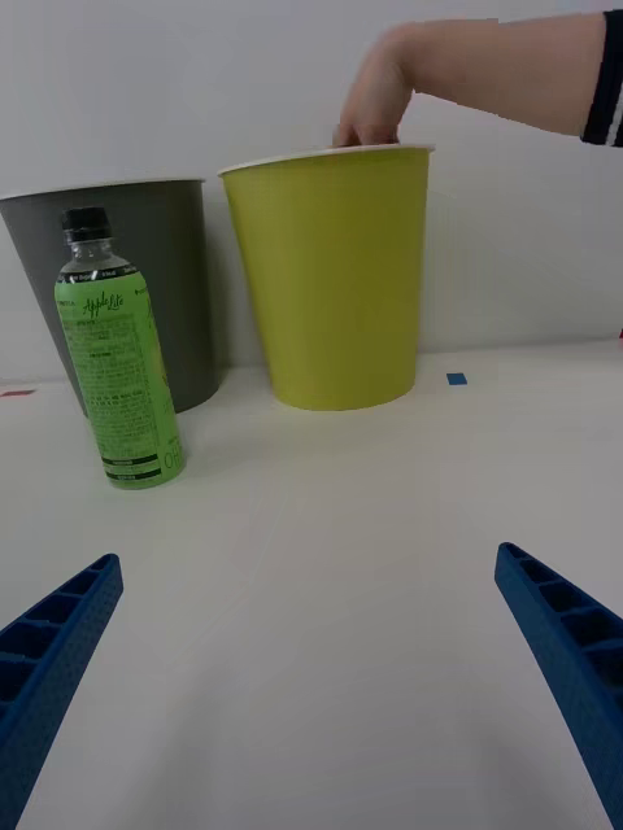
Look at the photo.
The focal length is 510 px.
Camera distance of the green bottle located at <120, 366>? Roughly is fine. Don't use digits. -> Thirty-six centimetres.
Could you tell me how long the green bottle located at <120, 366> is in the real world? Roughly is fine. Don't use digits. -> Twenty centimetres.
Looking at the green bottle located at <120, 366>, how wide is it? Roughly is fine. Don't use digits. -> Six centimetres.
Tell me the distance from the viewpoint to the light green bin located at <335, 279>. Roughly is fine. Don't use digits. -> Forty-five centimetres.
